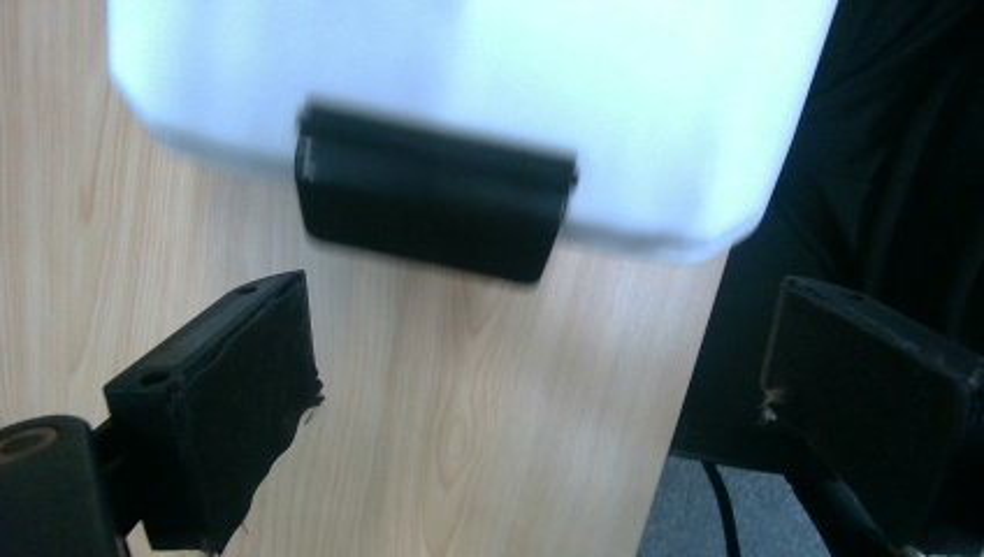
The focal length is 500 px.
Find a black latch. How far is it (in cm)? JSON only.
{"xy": [430, 196], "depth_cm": 12.6}
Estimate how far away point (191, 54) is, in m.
0.122
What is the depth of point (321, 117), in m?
0.124
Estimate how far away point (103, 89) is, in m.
0.258
